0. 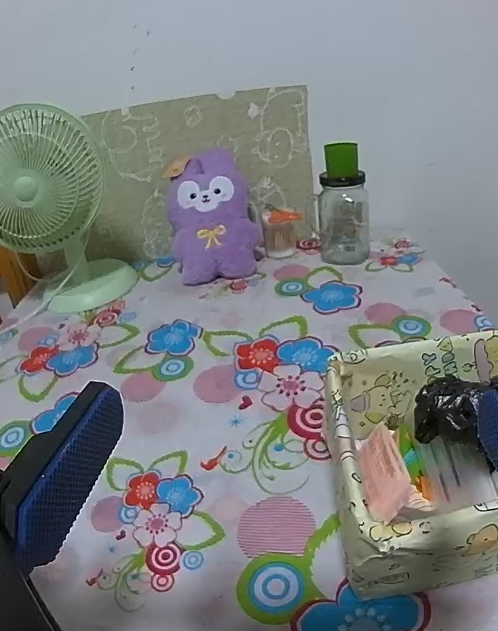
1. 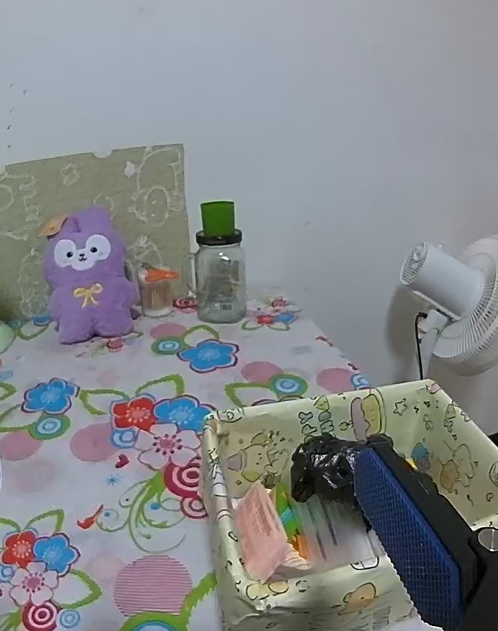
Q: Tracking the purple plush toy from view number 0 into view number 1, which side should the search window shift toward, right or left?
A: Left.
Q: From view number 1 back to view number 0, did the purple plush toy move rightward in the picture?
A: Yes.
